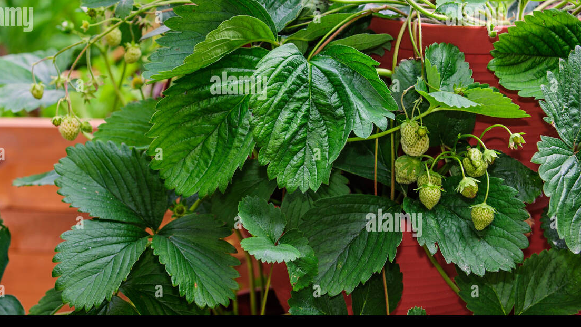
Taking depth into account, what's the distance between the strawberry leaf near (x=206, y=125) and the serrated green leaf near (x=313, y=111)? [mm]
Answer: 66
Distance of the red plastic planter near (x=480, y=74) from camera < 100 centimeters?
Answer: Yes
